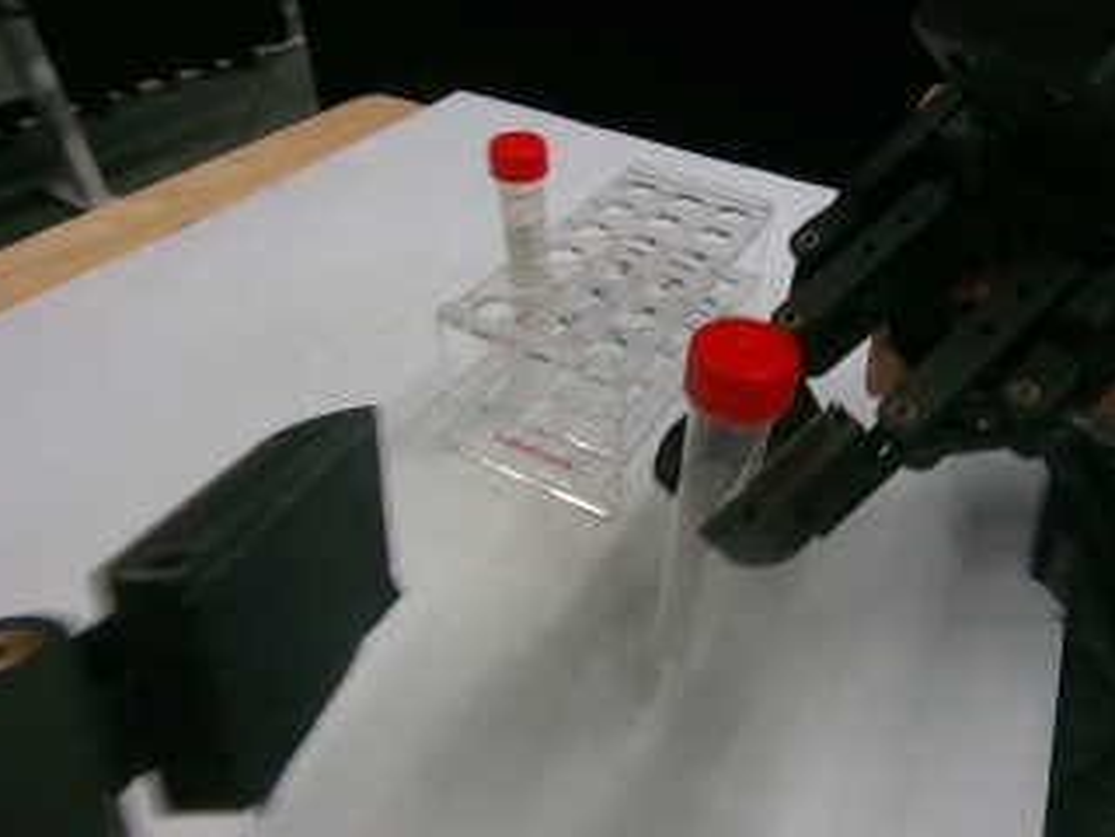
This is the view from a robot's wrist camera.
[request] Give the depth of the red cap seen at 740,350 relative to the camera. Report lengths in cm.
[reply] Roughly 14.1 centimetres.
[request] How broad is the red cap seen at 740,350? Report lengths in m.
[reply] Roughly 0.021 metres.
